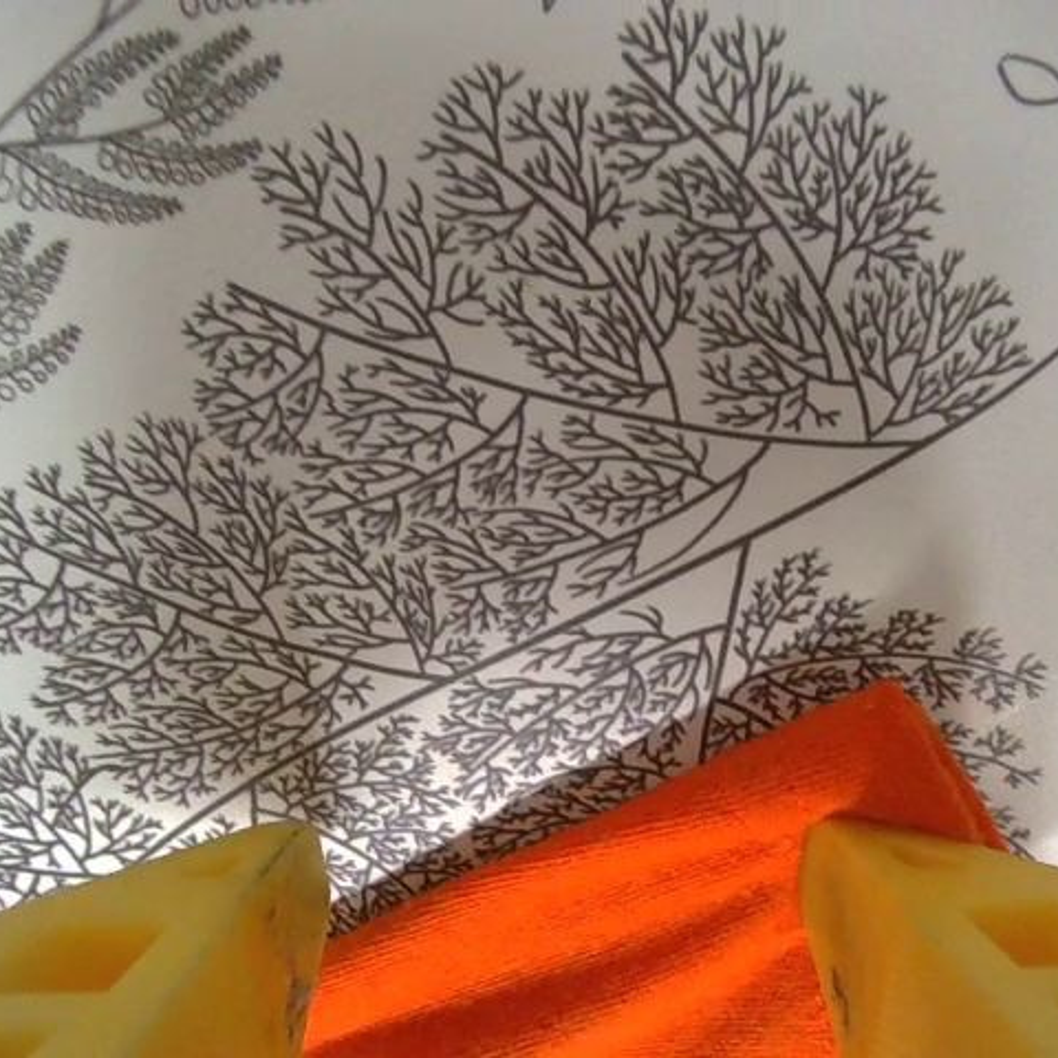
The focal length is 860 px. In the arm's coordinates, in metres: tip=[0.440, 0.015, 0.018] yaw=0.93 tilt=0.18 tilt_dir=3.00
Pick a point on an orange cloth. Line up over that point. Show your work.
Orange cloth: pixel (642, 935)
Where the gripper would land: (568, 856)
Offset right in the picture ≈ 0.008 m
Offset up in the picture ≈ -0.010 m
Picture right, in the arm's axes = (cos(yaw), sin(yaw)) = (cos(0.93), sin(0.93)) = (0.598, 0.802)
Picture up, in the arm's axes = (-sin(yaw), cos(yaw)) = (-0.802, 0.598)
Move = offset right × picture right + offset up × picture up = 0.008 × (0.598, 0.802) + (-0.010) × (-0.802, 0.598) = (0.013, 0.000) m
New position = tip + move = (0.440, 0.015) + (0.013, 0.000) = (0.453, 0.015) m
Distance to move = √(0.013² + 0.000²) = 0.013 m
Already lined up (within 0.02 m)? 0.013 < 0.02, so yes
